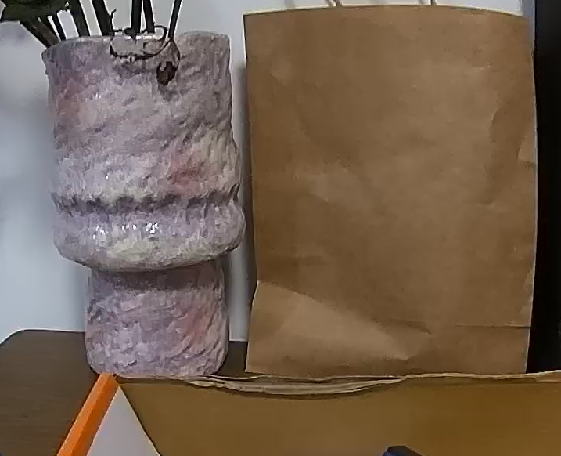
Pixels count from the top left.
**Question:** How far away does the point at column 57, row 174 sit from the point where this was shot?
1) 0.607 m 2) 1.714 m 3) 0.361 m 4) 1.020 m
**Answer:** 3)

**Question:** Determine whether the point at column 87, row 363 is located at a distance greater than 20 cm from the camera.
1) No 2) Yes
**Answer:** 2)

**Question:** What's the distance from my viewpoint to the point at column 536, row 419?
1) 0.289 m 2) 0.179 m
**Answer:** 1)

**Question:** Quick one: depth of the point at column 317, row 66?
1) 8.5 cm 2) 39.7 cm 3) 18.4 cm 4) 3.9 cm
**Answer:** 2)

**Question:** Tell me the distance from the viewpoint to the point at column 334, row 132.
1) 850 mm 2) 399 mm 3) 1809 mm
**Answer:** 2)

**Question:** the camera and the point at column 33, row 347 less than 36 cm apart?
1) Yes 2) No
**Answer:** 2)

